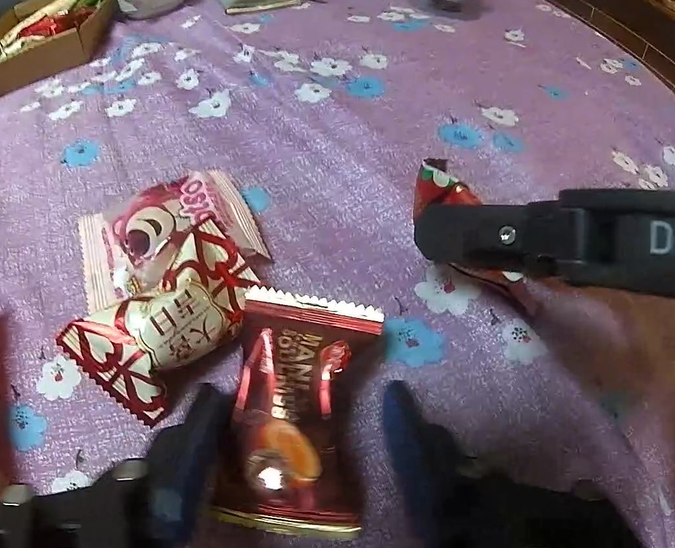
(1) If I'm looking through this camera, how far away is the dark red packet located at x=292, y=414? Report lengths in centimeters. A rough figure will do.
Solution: About 11cm from the camera.
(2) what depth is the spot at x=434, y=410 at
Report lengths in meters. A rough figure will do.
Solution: It's roughly 0.12m from the lens.
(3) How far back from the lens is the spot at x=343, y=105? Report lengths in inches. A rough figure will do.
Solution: That's 9in.
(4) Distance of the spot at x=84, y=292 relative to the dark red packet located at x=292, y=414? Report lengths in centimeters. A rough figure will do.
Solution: My estimate is 10cm.
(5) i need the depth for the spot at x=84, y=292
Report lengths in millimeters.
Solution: It's roughly 142mm from the lens.
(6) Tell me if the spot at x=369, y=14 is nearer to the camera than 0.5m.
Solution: Yes.
